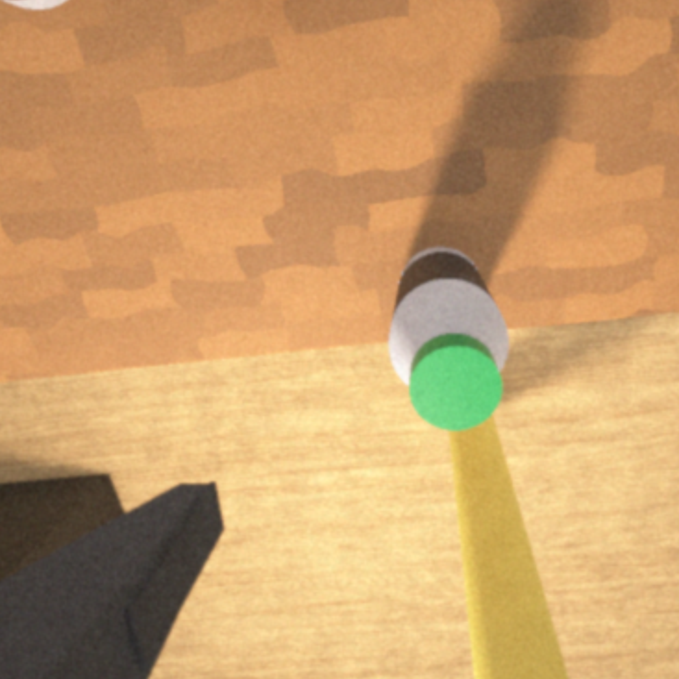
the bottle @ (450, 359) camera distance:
0.15 metres
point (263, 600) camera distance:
1.27 metres
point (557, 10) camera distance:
0.22 metres
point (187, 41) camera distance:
0.26 metres
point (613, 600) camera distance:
1.11 metres
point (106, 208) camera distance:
0.29 metres
